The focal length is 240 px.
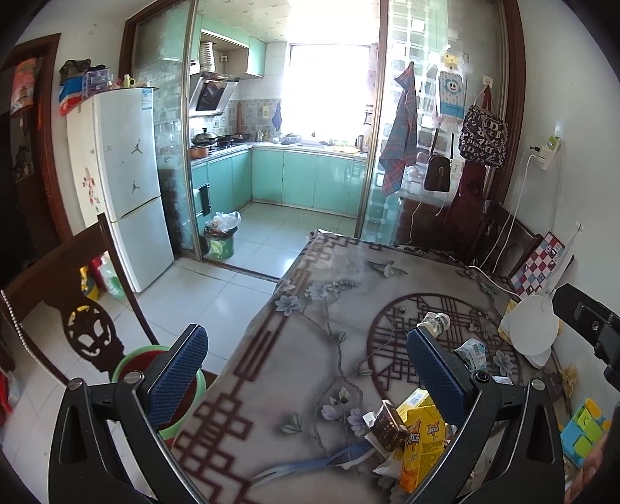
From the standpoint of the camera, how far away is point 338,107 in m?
2.688

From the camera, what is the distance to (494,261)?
33.99 inches

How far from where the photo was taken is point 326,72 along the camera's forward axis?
8.133ft

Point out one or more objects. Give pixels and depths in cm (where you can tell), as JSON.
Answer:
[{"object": "green-rimmed red bin", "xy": [130, 359], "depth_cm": 42.8}, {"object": "brown carton", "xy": [388, 427], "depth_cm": 26.6}, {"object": "dark wooden chair", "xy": [74, 306]}, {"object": "white fridge", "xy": [128, 185], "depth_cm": 121.0}, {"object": "kitchen waste bin", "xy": [221, 240], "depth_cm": 185.8}]

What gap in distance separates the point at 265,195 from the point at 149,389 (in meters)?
3.124

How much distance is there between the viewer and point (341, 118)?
2.747 meters

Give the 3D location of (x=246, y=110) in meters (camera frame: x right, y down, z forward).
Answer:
(-0.878, -2.134, 2.969)

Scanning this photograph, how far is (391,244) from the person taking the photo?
1393 millimetres

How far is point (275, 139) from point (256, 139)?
0.935ft

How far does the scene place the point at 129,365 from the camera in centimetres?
42.2

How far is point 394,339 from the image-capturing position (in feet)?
1.576

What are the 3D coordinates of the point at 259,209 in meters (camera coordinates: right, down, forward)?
(-0.585, -0.563, 2.906)

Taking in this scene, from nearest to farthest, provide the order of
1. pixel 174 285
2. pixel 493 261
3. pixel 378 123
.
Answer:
1. pixel 493 261
2. pixel 378 123
3. pixel 174 285

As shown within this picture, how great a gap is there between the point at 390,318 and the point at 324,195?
2464mm

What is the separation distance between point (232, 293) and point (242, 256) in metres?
0.477

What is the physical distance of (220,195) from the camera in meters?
2.397

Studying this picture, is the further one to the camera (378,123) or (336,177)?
(336,177)

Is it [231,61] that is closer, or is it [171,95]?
[171,95]
